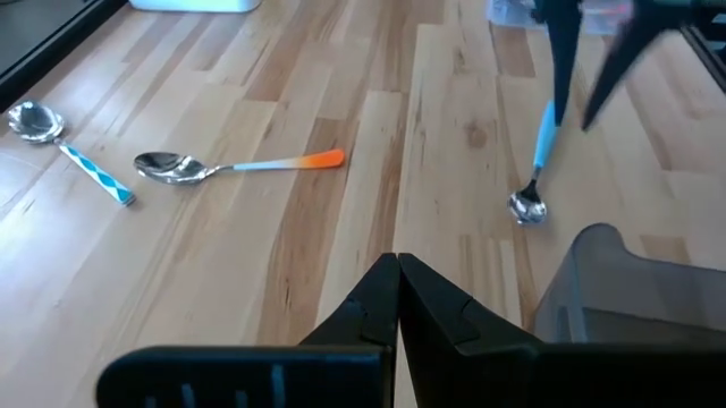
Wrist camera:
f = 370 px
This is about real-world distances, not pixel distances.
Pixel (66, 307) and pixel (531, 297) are 12.2 inches apart.
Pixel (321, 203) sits 11.5 inches from the camera.
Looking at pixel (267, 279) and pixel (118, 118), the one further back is pixel (118, 118).
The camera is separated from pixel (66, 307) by 9.6 inches.
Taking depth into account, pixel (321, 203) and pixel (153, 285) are 5.2 inches apart.
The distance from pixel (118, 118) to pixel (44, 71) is 5.5 inches.
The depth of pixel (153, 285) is 9.9 inches.
